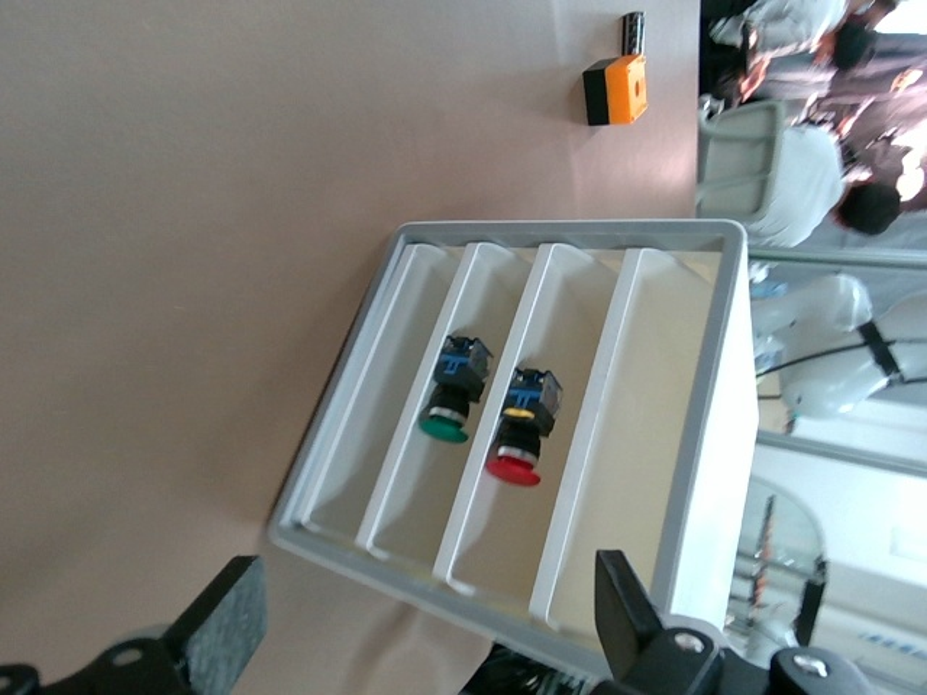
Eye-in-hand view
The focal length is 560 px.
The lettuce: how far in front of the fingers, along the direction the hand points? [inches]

I'd need a view that shows the lettuce, and this one doesn't.

